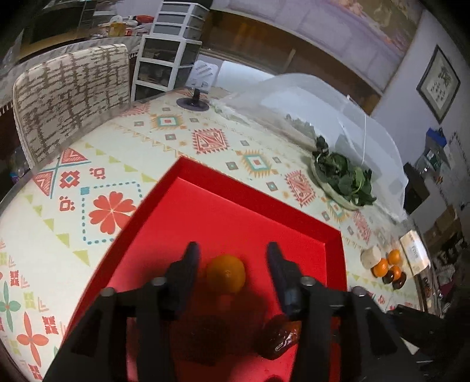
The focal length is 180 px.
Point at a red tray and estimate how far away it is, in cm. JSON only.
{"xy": [253, 188], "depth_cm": 20.4}
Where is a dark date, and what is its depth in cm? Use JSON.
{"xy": [282, 338], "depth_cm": 10.3}
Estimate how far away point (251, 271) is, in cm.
17.2
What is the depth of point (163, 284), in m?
0.071
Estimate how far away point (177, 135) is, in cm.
28.1
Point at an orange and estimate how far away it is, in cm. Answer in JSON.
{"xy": [225, 273], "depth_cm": 12.7}
